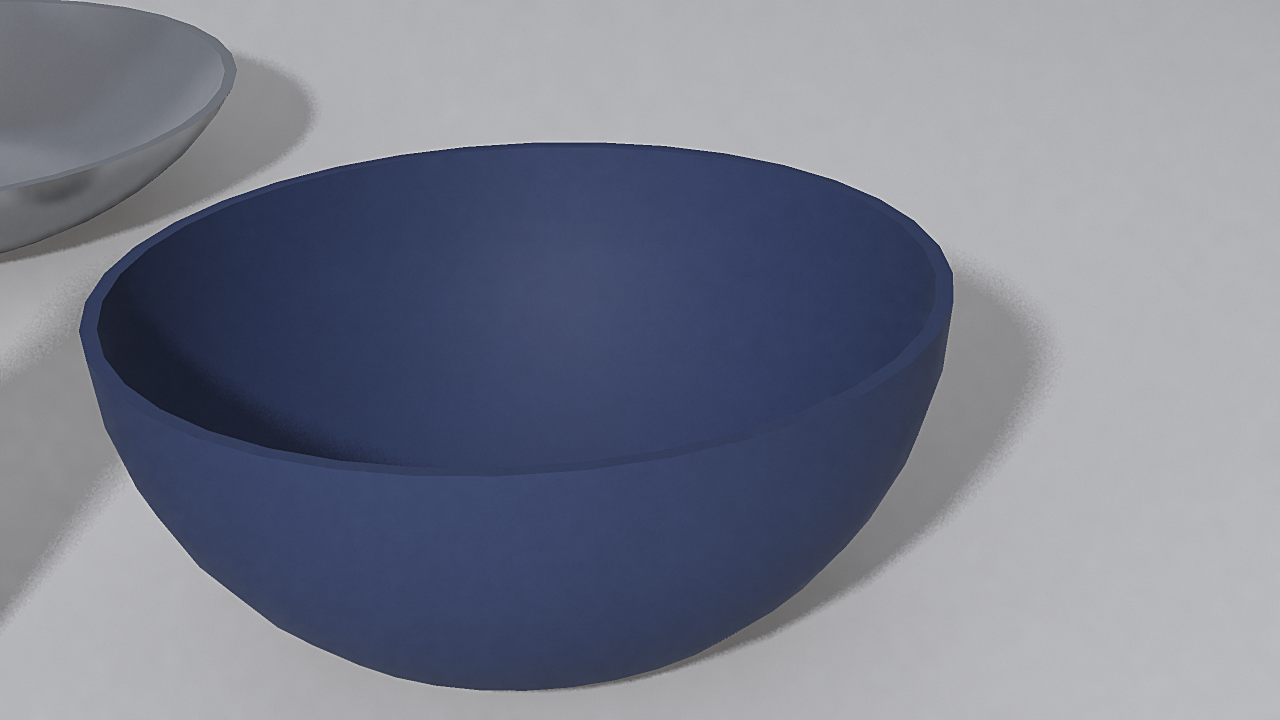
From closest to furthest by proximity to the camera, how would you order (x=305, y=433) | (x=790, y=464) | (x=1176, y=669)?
(x=790, y=464) < (x=1176, y=669) < (x=305, y=433)

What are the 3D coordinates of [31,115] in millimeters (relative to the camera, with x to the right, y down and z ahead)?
(-159, -64, 789)

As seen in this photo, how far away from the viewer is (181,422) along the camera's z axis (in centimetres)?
47.9

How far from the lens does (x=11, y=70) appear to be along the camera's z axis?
79.9 cm

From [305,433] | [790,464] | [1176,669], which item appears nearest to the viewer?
[790,464]

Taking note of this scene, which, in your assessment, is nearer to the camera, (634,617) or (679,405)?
(634,617)

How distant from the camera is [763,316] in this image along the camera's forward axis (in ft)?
1.902

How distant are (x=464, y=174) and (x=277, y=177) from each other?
18.0 centimetres

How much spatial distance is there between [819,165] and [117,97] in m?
0.183

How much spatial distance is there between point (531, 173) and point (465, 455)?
57 millimetres

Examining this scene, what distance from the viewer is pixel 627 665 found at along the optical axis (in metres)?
0.497

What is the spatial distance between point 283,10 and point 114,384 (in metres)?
0.417

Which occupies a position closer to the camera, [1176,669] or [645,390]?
[1176,669]

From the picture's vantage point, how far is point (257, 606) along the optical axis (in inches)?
19.72

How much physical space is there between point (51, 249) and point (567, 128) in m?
0.143

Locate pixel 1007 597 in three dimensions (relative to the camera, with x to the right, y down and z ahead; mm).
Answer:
(66, 43, 544)

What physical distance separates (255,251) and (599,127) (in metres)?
0.227

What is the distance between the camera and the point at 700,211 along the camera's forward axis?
1.925 ft

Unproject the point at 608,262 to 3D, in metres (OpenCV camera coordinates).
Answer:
(-0.006, -0.019, 0.594)

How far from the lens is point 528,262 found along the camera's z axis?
59.6cm

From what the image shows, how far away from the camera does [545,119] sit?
79.6 centimetres

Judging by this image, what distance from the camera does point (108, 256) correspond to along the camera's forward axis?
71.6cm
